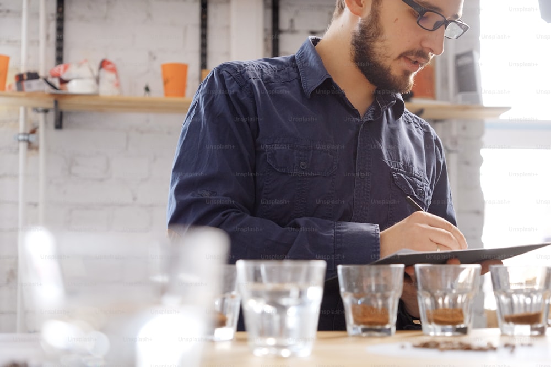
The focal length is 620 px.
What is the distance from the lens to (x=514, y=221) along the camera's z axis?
3.15 meters

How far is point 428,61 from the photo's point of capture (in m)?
1.56

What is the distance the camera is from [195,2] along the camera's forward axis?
2969mm

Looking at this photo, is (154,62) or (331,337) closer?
(331,337)

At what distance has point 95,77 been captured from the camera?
269 centimetres

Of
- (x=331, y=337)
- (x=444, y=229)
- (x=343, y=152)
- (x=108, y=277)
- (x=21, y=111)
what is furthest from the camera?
(x=21, y=111)

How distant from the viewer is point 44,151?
278 cm

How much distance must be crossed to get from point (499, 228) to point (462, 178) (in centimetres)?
34

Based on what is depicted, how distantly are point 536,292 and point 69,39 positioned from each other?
8.41 ft

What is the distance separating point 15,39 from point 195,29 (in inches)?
32.7

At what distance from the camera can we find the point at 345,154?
143cm

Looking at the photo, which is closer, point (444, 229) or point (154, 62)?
point (444, 229)

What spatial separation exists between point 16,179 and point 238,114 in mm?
1805

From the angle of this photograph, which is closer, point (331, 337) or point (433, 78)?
point (331, 337)

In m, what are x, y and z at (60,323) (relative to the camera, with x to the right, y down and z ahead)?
(-0.12, 0.08, 0.34)

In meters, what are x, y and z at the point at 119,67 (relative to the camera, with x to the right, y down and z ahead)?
(-0.73, -0.54, 2.89)

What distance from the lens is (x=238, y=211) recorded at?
124cm

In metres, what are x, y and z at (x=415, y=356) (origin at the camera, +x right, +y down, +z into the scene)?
(0.14, 0.18, 0.63)

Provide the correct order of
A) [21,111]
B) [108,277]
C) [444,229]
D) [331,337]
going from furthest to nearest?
[21,111] → [444,229] → [331,337] → [108,277]

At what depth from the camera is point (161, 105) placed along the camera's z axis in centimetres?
274

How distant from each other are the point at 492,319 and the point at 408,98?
1.03 m

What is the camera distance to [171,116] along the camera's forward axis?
2.93m

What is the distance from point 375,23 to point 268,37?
1.55 m
